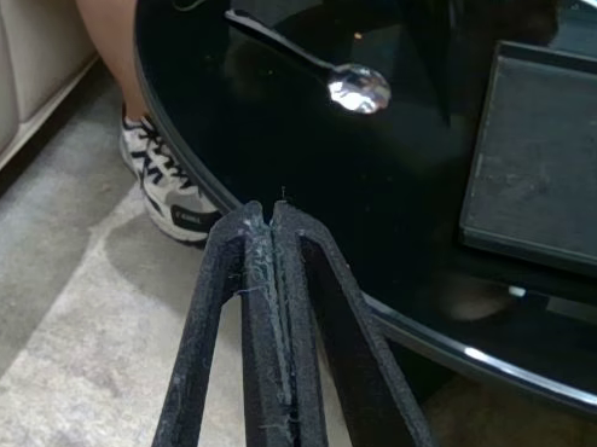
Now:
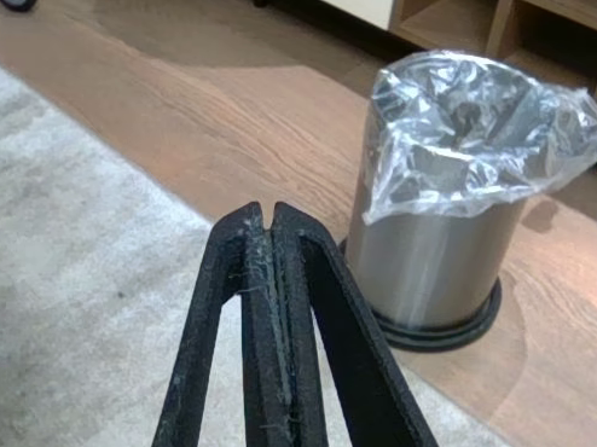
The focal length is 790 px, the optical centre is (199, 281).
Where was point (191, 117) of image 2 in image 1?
hidden
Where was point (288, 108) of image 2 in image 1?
hidden
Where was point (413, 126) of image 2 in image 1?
out of view
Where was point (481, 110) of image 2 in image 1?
out of view
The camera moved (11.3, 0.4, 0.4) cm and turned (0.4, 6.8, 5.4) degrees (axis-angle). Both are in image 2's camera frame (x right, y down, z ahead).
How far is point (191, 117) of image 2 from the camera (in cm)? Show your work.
In image 1: hidden, so can't triangulate
Estimated depth ≈ 139.3 cm
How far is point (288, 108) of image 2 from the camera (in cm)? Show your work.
In image 1: hidden, so can't triangulate
Estimated depth ≈ 141.1 cm
